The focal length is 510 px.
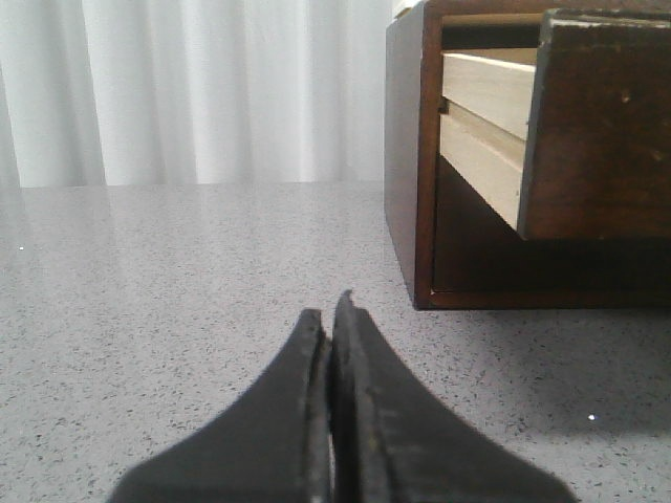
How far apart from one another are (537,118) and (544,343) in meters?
0.199

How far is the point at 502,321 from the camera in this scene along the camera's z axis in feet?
1.173

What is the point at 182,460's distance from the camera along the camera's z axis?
61 mm

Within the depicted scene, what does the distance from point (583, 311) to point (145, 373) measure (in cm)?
29.7

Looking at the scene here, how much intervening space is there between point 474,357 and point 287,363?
9.67 inches

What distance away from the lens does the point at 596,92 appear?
0.171 meters

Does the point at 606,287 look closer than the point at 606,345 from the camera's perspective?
No

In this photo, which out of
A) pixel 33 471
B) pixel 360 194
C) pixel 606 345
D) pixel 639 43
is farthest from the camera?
pixel 360 194

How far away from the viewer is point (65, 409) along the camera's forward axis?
279 mm

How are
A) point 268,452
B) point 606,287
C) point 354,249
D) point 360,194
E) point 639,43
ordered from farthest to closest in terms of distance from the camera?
point 360,194, point 354,249, point 606,287, point 639,43, point 268,452

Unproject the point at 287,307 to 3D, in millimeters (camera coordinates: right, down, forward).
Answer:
(-37, 60, 386)

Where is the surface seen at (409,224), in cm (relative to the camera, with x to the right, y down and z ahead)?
(5.6, -0.3, 39.3)

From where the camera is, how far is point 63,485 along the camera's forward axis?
227 millimetres

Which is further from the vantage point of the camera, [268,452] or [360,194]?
[360,194]

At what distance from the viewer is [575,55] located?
0.548 ft

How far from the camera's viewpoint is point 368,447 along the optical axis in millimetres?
70

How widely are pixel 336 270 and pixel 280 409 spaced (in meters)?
0.378

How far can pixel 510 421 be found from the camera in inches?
10.22

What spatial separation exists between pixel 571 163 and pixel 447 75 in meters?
0.158

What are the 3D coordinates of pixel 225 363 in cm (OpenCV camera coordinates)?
(-6.8, 8.3, 31.6)

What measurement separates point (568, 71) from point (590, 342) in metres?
0.219

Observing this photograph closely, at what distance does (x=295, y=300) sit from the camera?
0.398 metres

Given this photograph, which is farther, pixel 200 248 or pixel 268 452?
pixel 200 248
